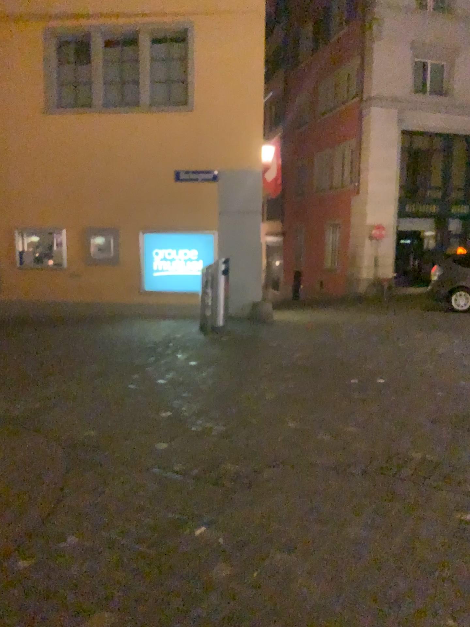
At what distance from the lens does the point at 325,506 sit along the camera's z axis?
2.95 meters

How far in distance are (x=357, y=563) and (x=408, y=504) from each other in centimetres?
67

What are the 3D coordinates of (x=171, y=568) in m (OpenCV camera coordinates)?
(-0.29, 1.19, 2.40)

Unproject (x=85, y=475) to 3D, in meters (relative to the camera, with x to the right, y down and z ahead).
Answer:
(-0.95, 1.08, 3.38)

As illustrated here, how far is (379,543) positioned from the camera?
2.57 metres

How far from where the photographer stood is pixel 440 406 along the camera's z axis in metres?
4.65

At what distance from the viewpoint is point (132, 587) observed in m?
2.28

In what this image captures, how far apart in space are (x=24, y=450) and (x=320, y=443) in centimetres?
215

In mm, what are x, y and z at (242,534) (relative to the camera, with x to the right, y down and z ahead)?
(42, 1157, 2682)

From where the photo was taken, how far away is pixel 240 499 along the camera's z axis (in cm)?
305

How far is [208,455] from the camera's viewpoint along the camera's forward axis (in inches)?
145

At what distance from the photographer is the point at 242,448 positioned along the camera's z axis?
3.81m

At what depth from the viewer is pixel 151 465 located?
3.51 meters

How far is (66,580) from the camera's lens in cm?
234

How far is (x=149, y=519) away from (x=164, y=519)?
0.26ft
